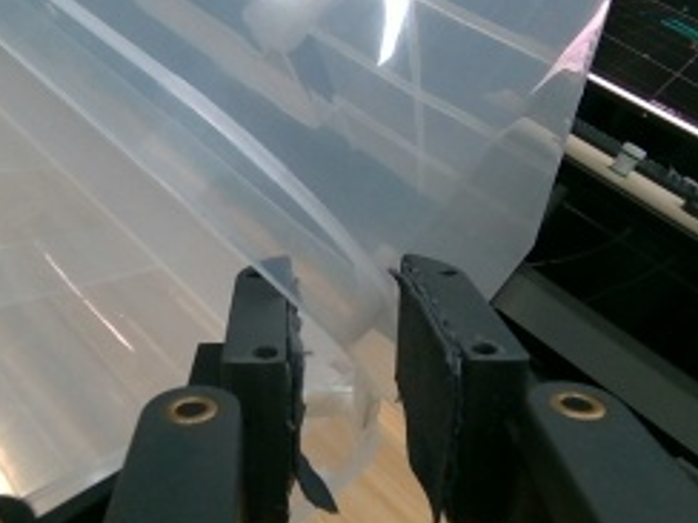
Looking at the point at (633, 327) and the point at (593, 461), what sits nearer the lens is the point at (593, 461).
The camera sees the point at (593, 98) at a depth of 1.56 meters.
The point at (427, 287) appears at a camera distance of 0.10 meters.
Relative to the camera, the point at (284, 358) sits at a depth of 0.08 meters.
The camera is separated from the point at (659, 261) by 1.75 meters.
